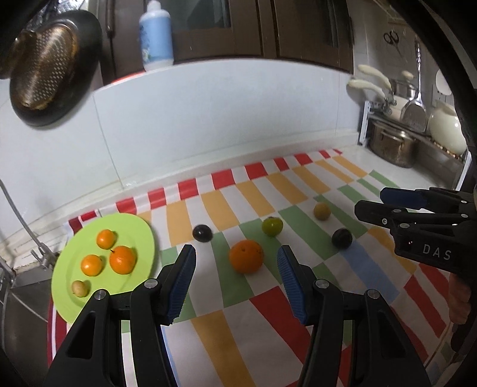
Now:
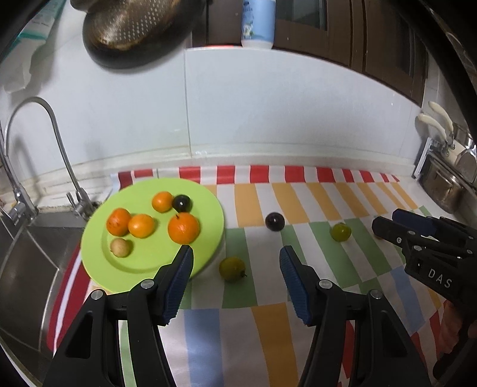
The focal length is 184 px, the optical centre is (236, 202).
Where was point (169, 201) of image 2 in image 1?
[110, 238]
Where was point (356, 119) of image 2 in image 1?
[276, 107]
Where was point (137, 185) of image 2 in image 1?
[85, 228]
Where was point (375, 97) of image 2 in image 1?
[293, 78]
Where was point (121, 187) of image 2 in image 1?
[74, 233]
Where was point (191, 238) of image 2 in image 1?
[129, 267]
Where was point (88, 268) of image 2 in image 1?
[62, 313]
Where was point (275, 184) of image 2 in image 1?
[205, 194]
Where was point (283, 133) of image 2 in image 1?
[201, 143]
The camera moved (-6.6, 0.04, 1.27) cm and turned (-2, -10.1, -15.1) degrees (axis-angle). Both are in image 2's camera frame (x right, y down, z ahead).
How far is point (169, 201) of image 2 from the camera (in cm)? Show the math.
In image 1: (110, 238)
Lens distortion: too large to triangulate
Estimated depth ≈ 26.3 cm
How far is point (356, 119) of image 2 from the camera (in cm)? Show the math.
In image 1: (276, 107)
Lens distortion: too large to triangulate
Estimated depth ≈ 31.9 cm
